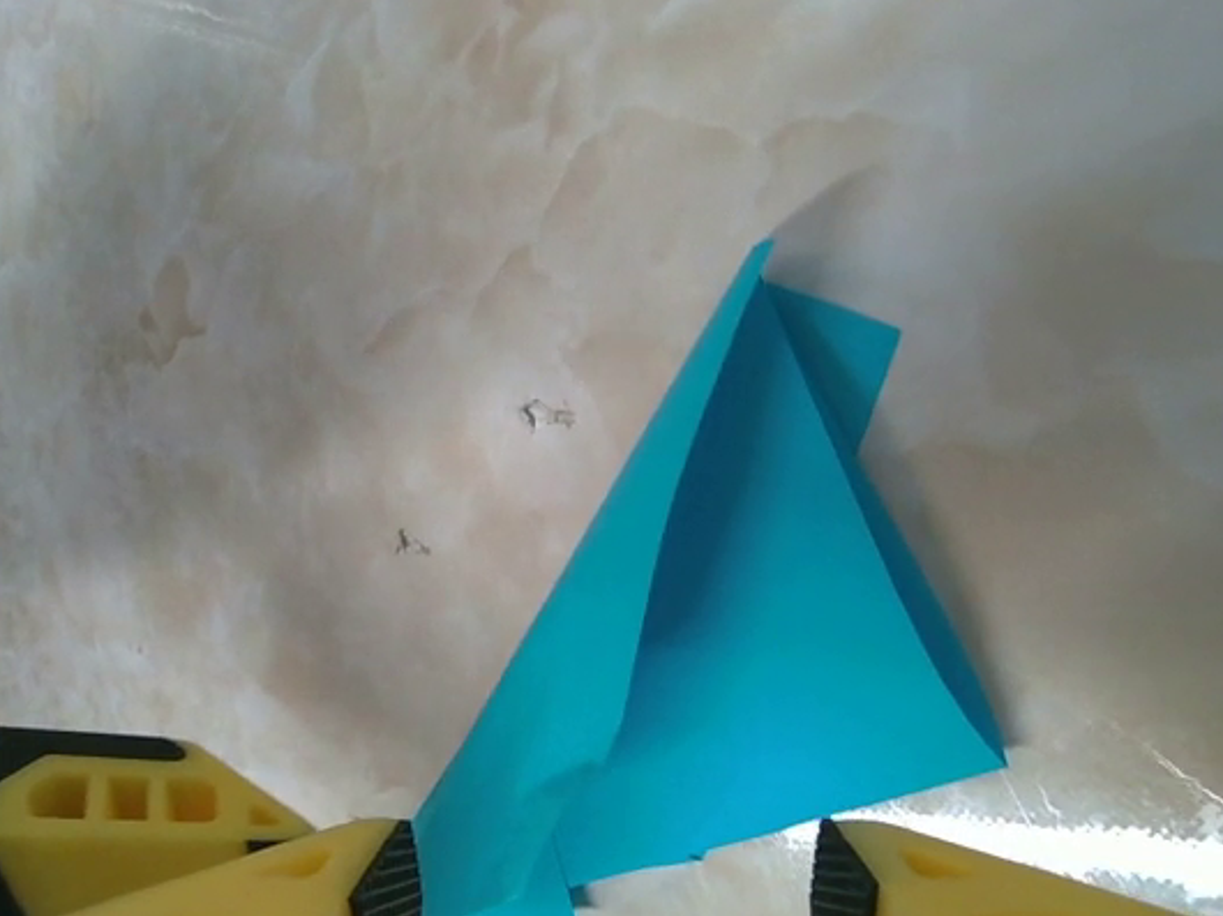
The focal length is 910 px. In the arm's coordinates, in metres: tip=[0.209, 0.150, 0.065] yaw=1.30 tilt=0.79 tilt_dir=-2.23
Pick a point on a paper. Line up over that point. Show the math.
Paper: at (737, 670)
Going straight down, the gripper lands at: (869, 712)
Error right in the picture ~ -0.021 m
Error up in the picture ~ 0.002 m
Picture right, in the arm's axes = (cos(yaw), sin(yaw)) = (cos(1.30), sin(1.30)) = (0.267, 0.964)
Picture up, in the arm's axes = (-sin(yaw), cos(yaw)) = (-0.964, 0.267)
Move = error right * picture right + error up * picture up = -0.021 * (0.267, 0.964) + 0.002 * (-0.964, 0.267) = (-0.008, -0.020) m
New position = tip + move = (0.209, 0.150) + (-0.008, -0.020) = (0.201, 0.130) m
Length of the move = sqrt((-0.008)**2 + (-0.020)**2) = 0.022 m
Lined up before moving (within 0.02 m)? 0.022 >= 0.02, so no
